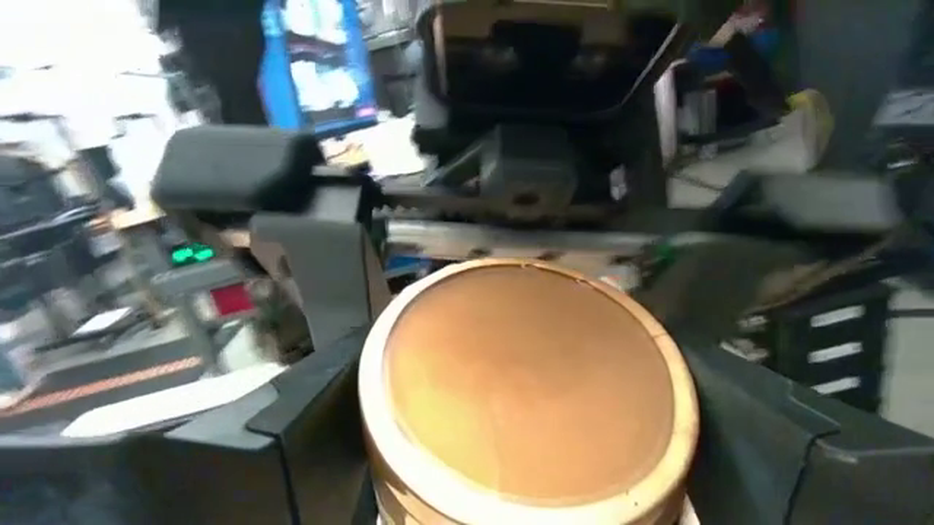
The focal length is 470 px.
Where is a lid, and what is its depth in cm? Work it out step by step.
Pixel: (533, 406)
Endpoints: (361, 391), (692, 391)
Apparent size = 692 - 361 = 331 px
True size ≈ 5.5 cm
Distance = focal length × true size / apparent size = 470 × 5.5 / 331 = 7.8 cm
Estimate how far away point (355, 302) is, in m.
0.114
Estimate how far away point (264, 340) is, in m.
0.449
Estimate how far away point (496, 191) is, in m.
0.121
